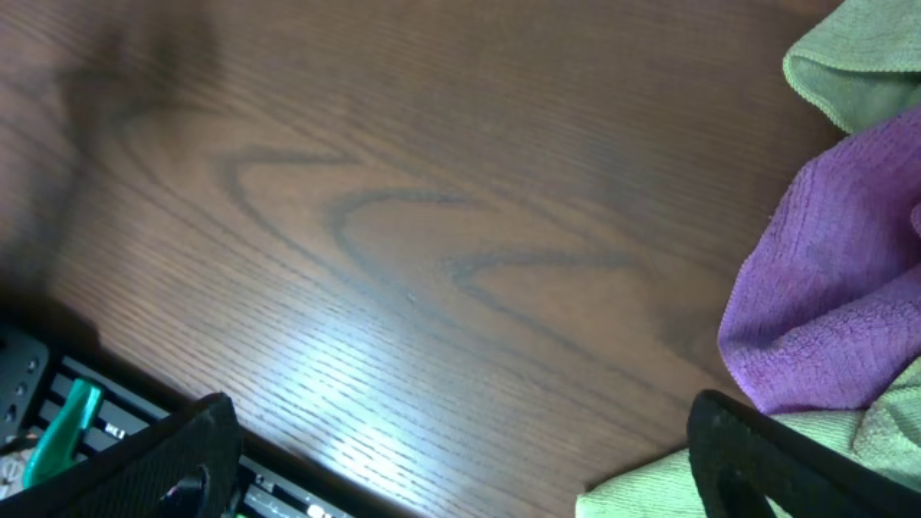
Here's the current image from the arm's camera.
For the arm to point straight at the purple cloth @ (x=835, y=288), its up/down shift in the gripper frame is 51 mm down.
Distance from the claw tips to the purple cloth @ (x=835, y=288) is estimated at 265 mm.
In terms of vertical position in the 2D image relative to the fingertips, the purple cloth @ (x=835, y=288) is further up.
